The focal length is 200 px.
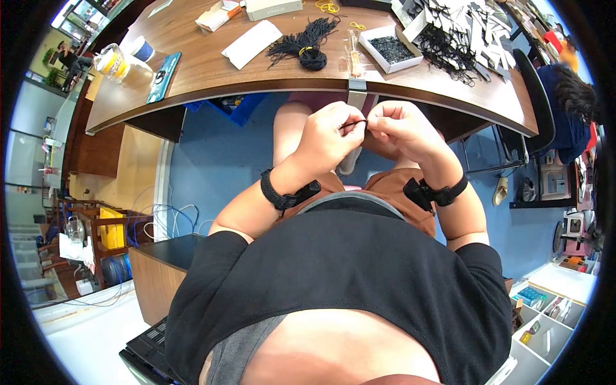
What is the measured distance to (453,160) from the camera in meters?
0.235

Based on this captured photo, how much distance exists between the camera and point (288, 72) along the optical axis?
341 millimetres

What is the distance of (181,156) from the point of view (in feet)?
3.782

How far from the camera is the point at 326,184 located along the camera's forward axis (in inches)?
20.31

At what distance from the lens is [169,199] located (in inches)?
45.17

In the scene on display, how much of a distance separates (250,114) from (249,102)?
71mm

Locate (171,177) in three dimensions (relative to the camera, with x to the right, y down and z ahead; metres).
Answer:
(-0.954, -0.063, 1.154)

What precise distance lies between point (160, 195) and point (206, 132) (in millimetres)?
579

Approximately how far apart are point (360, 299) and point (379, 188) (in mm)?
402

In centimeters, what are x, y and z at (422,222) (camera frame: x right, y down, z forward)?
(28.8, 9.1, 43.3)

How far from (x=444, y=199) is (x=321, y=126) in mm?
224

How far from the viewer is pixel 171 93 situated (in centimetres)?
36.9

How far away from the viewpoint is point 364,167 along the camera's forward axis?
3.429 feet

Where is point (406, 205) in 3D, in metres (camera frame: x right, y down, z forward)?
(0.249, 0.049, 0.451)

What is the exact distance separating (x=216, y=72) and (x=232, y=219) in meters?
0.321

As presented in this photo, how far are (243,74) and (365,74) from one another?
0.806 feet

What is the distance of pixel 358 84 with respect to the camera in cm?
31.6

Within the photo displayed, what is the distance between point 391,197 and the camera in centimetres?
47.0
